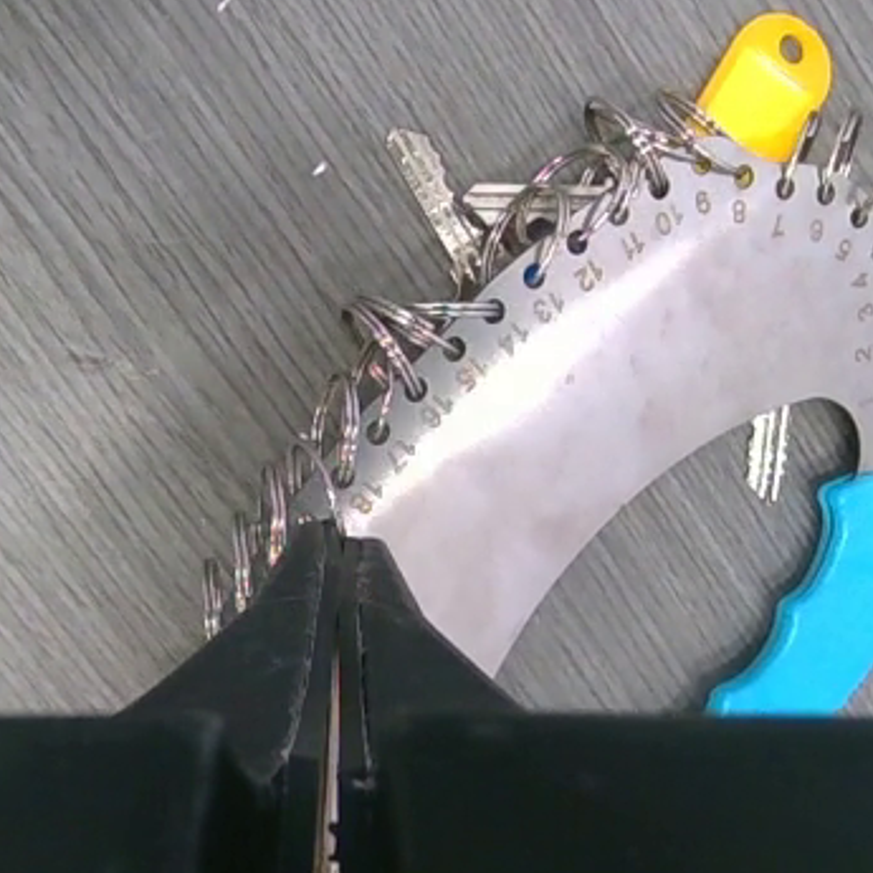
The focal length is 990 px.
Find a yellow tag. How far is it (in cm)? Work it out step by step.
Pixel: (770, 79)
Opposite edges: (727, 53), (813, 111)
Apparent size = √((813 − 727)² + (111 − 53)²) = 104 px
Actual size ≈ 2.1 cm
Depth = focal length × actual size ÷ apparent size = 990 × 2.1 ÷ 104 = 20.0 cm
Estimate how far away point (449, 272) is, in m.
0.191
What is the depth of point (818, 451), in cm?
20.5
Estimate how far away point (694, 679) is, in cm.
20.6
